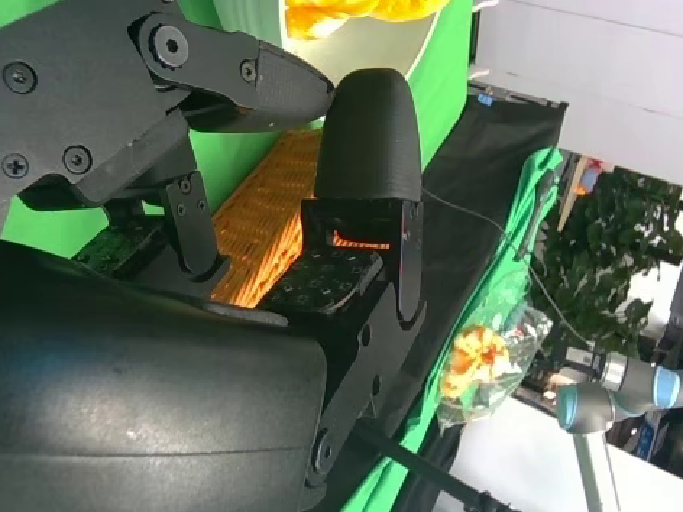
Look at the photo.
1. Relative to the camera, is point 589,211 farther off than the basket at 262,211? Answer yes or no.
Yes
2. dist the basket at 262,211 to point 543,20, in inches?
Around 85.7 inches, point to point.
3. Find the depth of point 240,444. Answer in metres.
Maybe 0.093 metres.
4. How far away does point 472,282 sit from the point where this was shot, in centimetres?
I'd say 104.2 centimetres.
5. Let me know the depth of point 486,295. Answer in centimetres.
Depth: 107.3 centimetres.
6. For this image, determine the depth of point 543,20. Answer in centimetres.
Depth: 217.2 centimetres.
